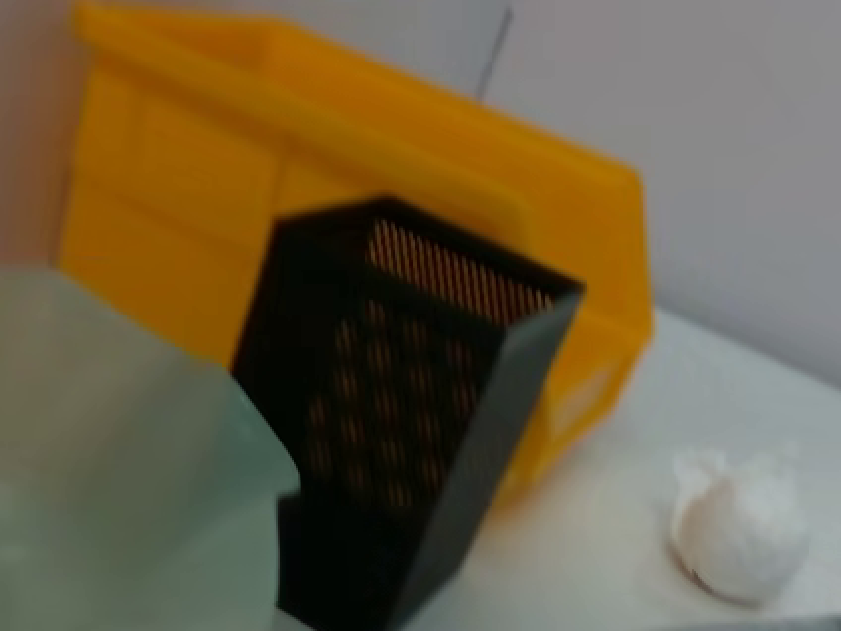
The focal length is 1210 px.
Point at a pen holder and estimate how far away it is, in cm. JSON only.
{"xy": [401, 340], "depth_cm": 31.4}
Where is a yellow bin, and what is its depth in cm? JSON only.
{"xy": [227, 126], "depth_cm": 41.8}
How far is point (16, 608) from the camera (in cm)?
31.3
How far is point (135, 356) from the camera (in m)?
0.364
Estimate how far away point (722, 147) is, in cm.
76.3
